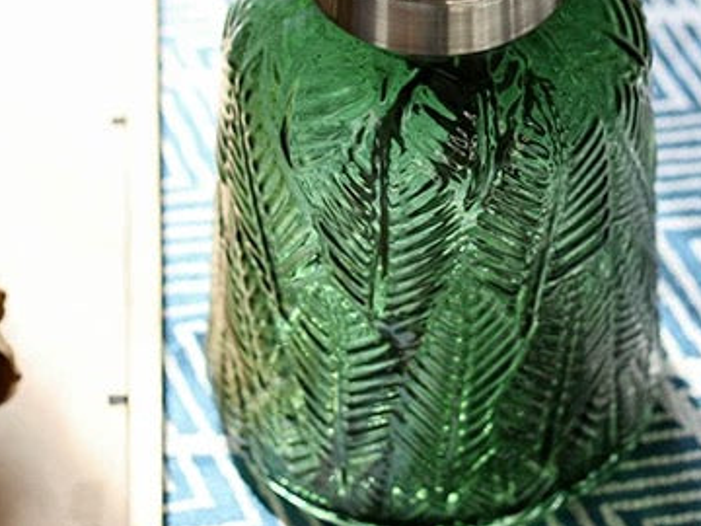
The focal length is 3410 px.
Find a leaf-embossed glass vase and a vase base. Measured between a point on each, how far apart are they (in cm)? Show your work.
Leaf-embossed glass vase: at (437, 236), depth: about 105.6 cm
Vase base: at (446, 523), depth: about 113.0 cm
Gap across the image: about 10.2 cm
Depth gap = 113.0 - 105.6 = 7.4 cm
Straight-line distance = sqrt(gap across the image^2 + depth gap^2) = sqrt(10.2^2 + 7.4^2) = 12.6 cm
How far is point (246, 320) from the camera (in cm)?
112.1
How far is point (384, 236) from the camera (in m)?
1.057
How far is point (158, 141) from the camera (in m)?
1.274
